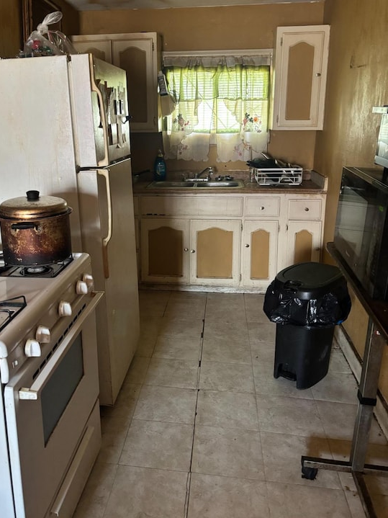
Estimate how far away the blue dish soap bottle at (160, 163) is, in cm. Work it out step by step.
Opposite edges: (160, 149), (160, 181)
Real size ≈ 28.7 cm
Size in the image = 181 - 149 = 32 px
Focal length ≈ 450 px
Distance from the camera = focal length * real size / size in the image = 450 * 28.7 / 32 = 403.6 cm
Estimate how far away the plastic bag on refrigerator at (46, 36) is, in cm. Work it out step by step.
Opposite edges: (19, 52), (76, 52)
Real size ≈ 24.5 cm
Size in the image = 76 - 19 = 57 px
Distance from the camera = focal length * real size / size in the image = 450 * 24.5 / 57 = 193.4 cm
